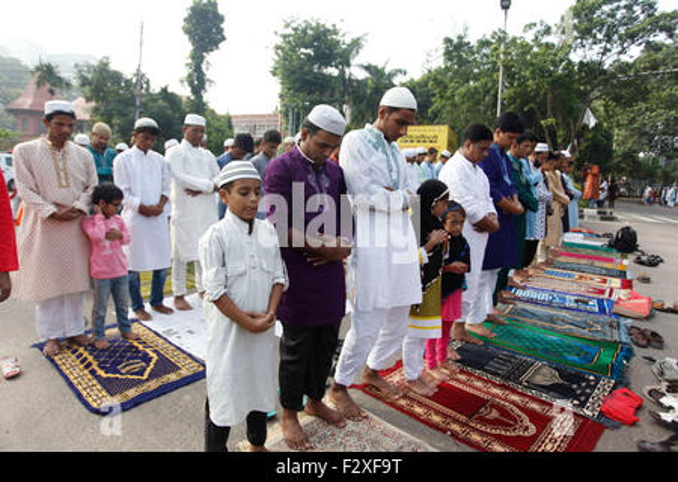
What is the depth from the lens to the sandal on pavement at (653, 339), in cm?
395.5
